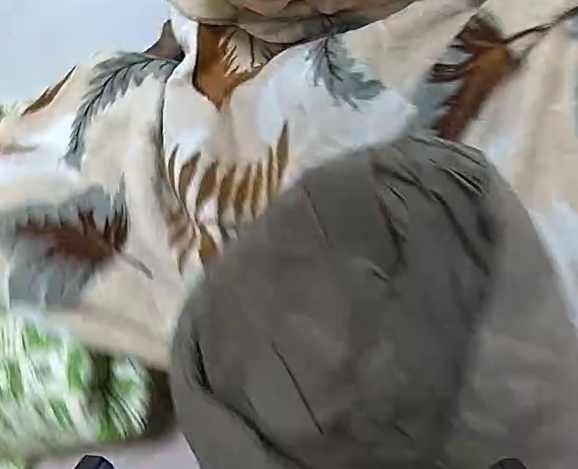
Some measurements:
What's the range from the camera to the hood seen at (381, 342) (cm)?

Approximately 32.5 centimeters.

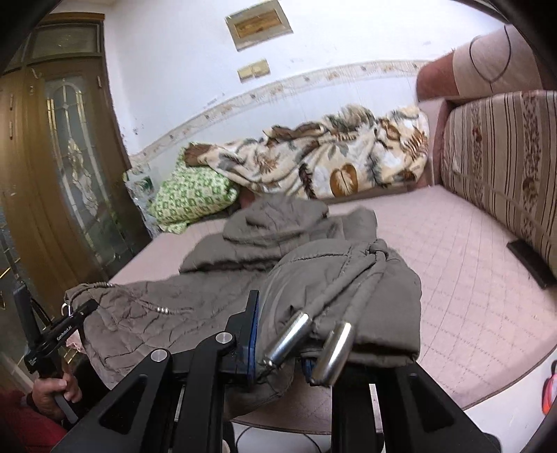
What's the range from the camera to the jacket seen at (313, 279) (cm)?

Approximately 8.7 centimeters.

